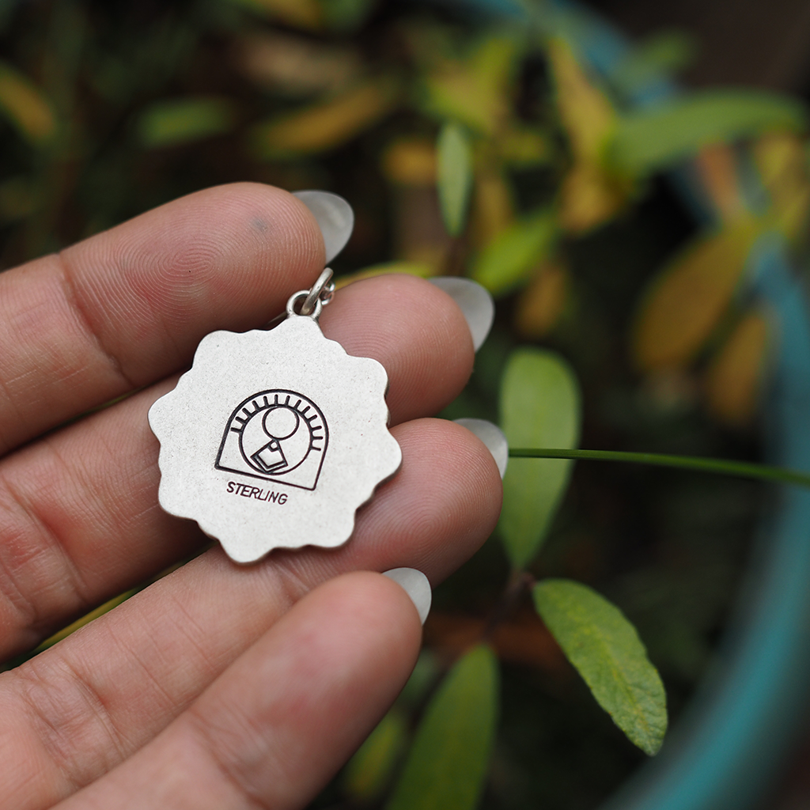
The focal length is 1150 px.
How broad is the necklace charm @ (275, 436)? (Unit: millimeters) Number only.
25

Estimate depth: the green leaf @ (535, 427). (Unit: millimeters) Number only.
134

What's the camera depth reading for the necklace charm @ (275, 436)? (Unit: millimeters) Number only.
131

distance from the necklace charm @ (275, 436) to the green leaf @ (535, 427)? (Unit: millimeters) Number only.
30

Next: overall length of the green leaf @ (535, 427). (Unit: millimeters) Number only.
25

